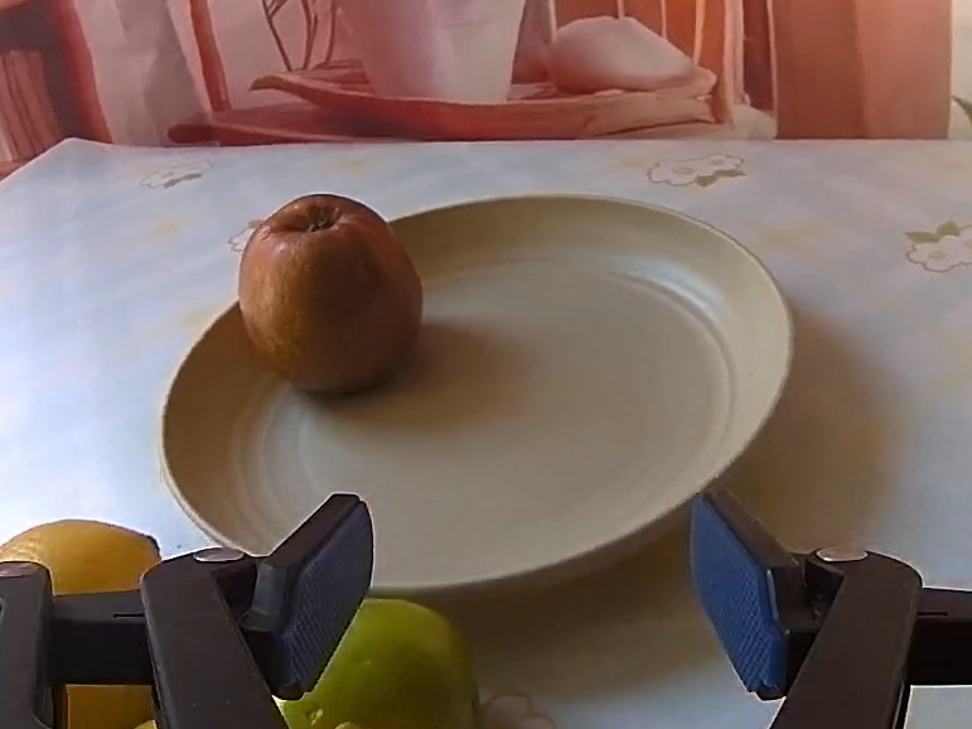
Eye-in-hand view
**If the brownish apple slid into the lemon, which way would the lemon get knocked from the camera's view, right or left?
a. left b. right**
a.

**Which edge should a side-to-side scan start from, left or right, if the lemon is meant to come ahead of the brownish apple?
a. left b. right**
a.

**Counting pixel rows from the top of the image, which of the brownish apple or the green fruit at (393, 671) has the higher row index?
a. the green fruit b. the brownish apple**
a.

